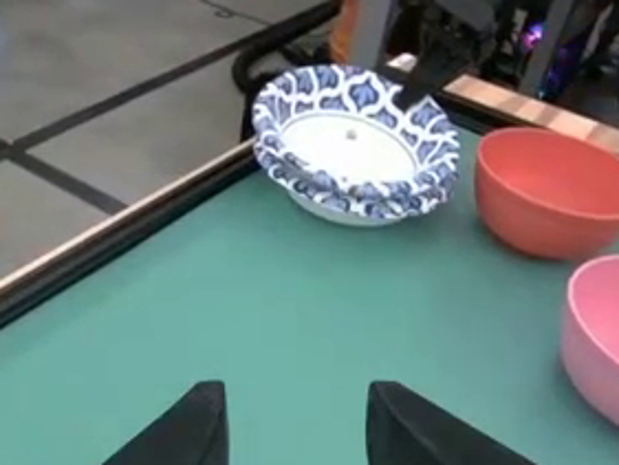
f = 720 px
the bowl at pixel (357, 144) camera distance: 0.739 m
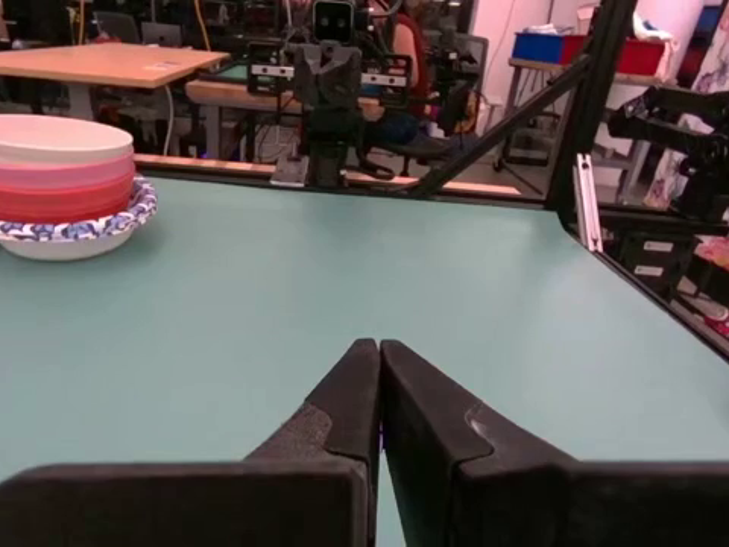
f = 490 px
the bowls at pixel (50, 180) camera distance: 0.433 m
